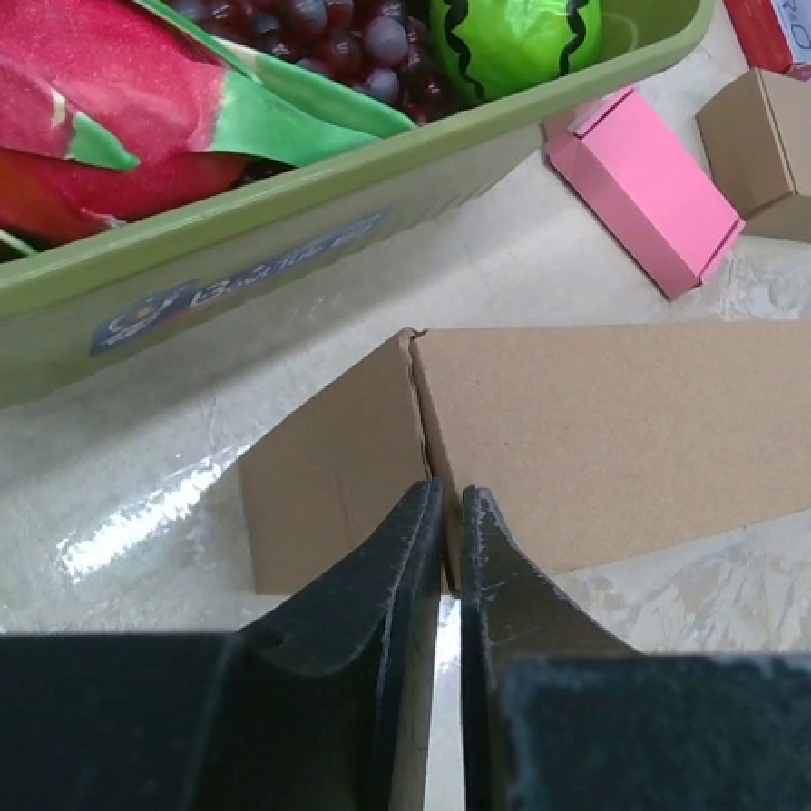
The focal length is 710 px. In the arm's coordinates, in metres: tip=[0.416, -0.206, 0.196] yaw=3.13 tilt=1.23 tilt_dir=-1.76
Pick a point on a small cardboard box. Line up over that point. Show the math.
Small cardboard box: pixel (625, 162)
Spot straight below the gripper: (337, 540)
Gap right in the picture ~ 0.194 m
Gap up in the picture ~ 0.259 m
Picture right, in the arm's axes = (cos(yaw), sin(yaw)) = (cos(3.13), sin(3.13)) = (-1.000, 0.012)
Picture up, in the arm's axes = (-sin(yaw), cos(yaw)) = (-0.012, -1.000)
Move = gap right * picture right + gap up * picture up = 0.194 * (-1.000, 0.012) + 0.259 * (-0.012, -1.000) = (-0.197, -0.257) m
Goal = tip + move = (0.416, -0.206) + (-0.197, -0.257) = (0.219, -0.463) m
Distance to move = sqrt((-0.197)**2 + (-0.257)**2) = 0.324 m
Already lined up (within 0.02 m)? 0.324 >= 0.02, so no
